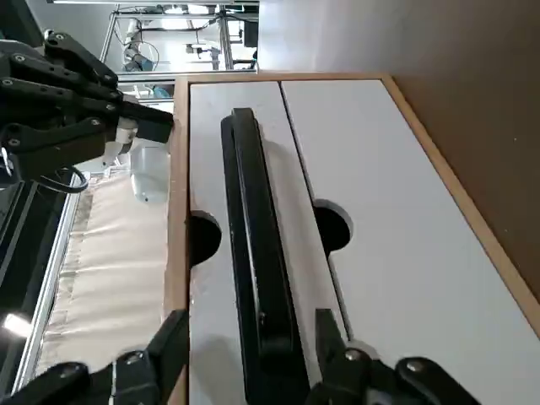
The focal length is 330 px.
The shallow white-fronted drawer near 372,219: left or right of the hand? Right, judging by the image.
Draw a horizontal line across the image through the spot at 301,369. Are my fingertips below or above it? The fingertips appear above the spot at 301,369 in the image.
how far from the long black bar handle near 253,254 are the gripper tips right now approx 0.03 meters
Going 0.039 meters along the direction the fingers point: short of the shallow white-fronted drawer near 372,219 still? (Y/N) Y
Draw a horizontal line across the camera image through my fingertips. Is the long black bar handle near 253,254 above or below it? In the camera image, the long black bar handle near 253,254 is above the fingertips.
